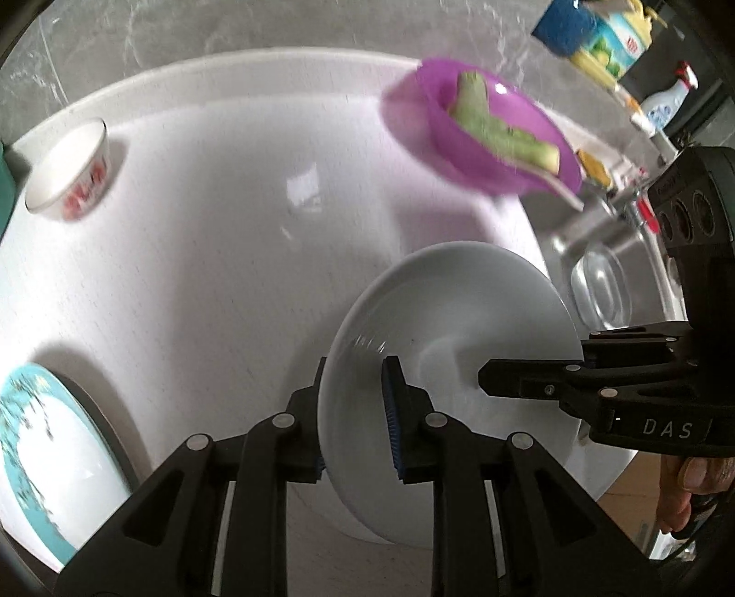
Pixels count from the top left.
Please report the distance between the lens and the spot at column 283, row 253. The camera is 234 mm from the spot at column 283, row 253.
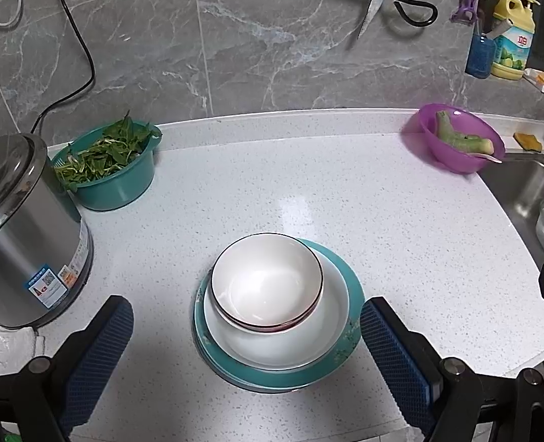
Please report the distance between the lens and the spot at column 274, row 131. The camera is 621 mm from the spot at column 274, row 131.
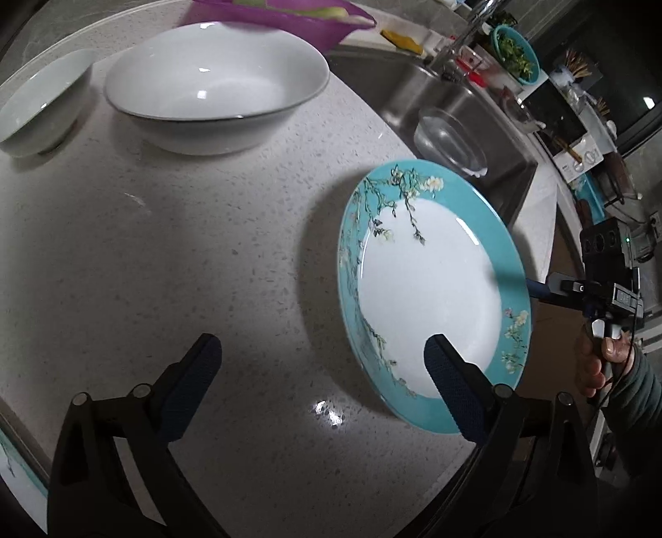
Please report the distance between the lens and the spot at column 370, row 412. The camera is 161 mm from the spot at column 370, row 412.
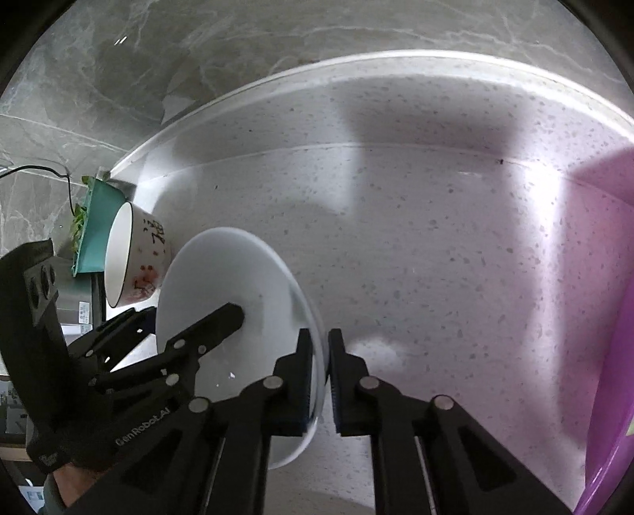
Please report the distance between the lens and the spot at column 355, row 380. The camera is 80 mm from the spot at column 355, row 380.
